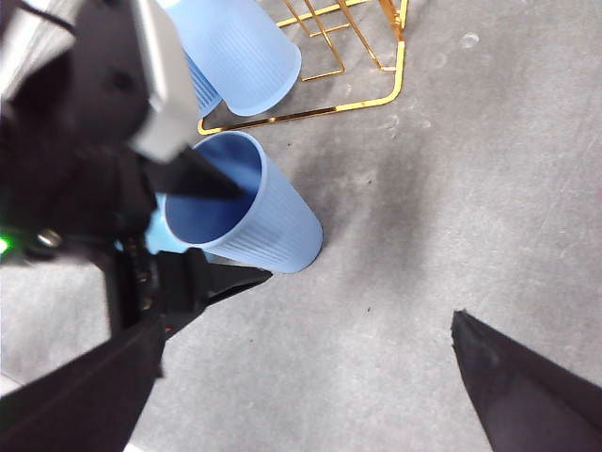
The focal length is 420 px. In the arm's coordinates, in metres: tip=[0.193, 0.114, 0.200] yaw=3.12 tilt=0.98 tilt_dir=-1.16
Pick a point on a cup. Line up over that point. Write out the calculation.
Cup: pixel (277, 236)
Spot straight below the gripper: (459, 392)
Error right in the image ≈ -0.085 m
Error up in the image ≈ 0.091 m
Image right, in the arm's axes = (cos(yaw), sin(yaw)) = (cos(3.12), sin(3.12)) = (-1.000, 0.022)
Image up, in the arm's axes = (-sin(yaw), cos(yaw)) = (-0.022, -1.000)
Move = error right · image right + error up · image up = -0.085 · (-1.000, 0.022) + 0.091 · (-0.022, -1.000) = (0.083, -0.093) m
New position = tip + move = (0.193, 0.114) + (0.083, -0.093) = (0.276, 0.021) m
Distance to move = √(0.083² + (-0.093)²) = 0.125 m
Already lined up (within 0.02 m)? 0.125 ≥ 0.02, so no
